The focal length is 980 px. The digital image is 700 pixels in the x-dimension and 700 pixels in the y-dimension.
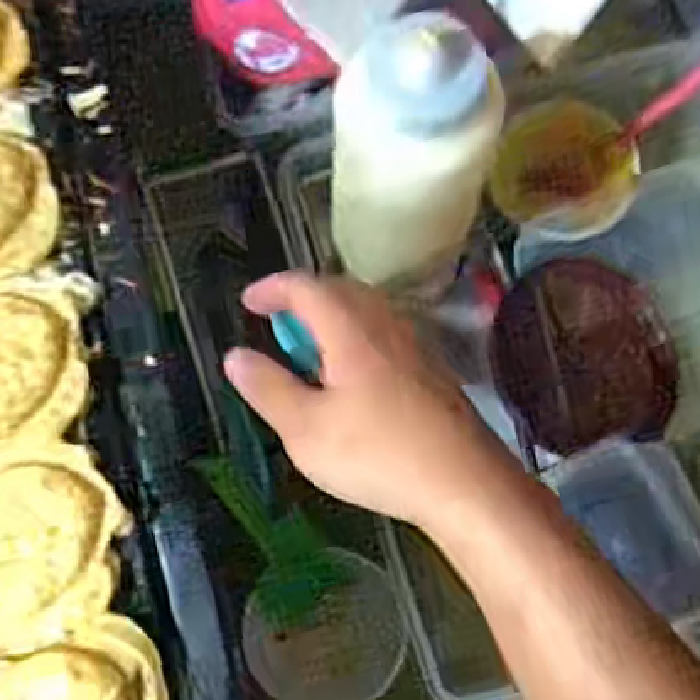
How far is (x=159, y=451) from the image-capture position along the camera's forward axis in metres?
0.430

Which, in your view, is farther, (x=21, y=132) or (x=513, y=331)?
(x=513, y=331)

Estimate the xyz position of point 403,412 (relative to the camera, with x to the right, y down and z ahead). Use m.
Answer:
(0.021, 0.026, 0.401)

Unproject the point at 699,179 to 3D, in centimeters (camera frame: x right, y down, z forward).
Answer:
(21.2, -10.2, 62.7)

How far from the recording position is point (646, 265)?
647 mm

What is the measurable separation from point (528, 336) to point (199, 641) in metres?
0.308

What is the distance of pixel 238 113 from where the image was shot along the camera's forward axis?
2.007ft

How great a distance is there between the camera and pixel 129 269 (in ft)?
2.059

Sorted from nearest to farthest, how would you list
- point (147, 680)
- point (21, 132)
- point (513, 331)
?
point (147, 680) → point (21, 132) → point (513, 331)

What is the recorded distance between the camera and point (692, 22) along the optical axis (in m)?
0.703

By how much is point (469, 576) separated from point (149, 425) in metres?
0.155

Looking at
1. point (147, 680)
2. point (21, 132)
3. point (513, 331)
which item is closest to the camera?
point (147, 680)

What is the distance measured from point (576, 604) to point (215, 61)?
1.294 ft

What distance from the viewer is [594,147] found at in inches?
24.96

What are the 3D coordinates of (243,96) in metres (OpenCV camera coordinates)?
(-0.066, -0.154, 0.610)

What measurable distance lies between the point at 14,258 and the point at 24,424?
0.256ft

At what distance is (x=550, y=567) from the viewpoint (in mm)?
366

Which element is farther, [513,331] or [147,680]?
[513,331]

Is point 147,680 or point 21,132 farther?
point 21,132

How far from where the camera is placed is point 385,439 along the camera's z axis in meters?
0.400

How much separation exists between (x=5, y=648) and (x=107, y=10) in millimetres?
393

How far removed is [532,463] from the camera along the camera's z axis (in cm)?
58.9

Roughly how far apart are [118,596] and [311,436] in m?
0.106
